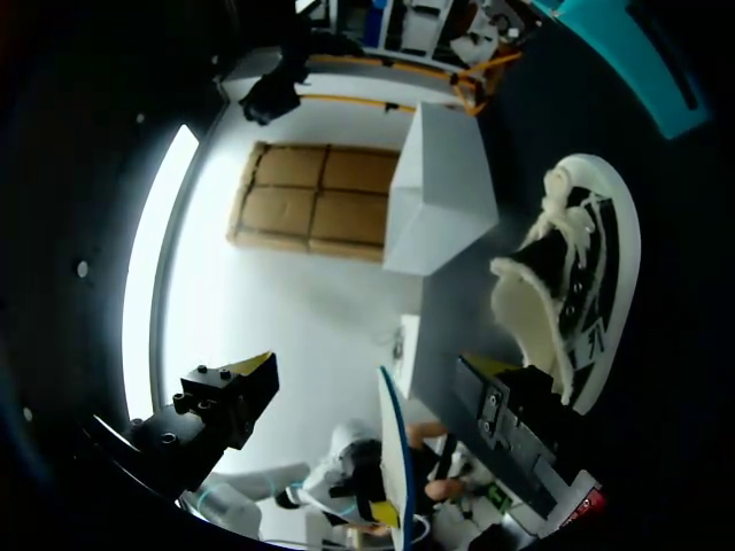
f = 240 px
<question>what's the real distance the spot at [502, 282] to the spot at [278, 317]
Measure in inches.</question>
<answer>Approx. 60.8 in.</answer>
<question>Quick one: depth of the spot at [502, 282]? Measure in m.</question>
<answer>Approx. 0.196 m.</answer>
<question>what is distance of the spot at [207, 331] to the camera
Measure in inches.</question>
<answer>Approx. 58.6 in.</answer>
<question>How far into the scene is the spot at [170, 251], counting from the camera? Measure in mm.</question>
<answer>Approx. 1533 mm.</answer>
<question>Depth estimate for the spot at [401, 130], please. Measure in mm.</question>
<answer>Approx. 1774 mm.</answer>
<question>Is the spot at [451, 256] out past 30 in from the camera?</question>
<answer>No.</answer>
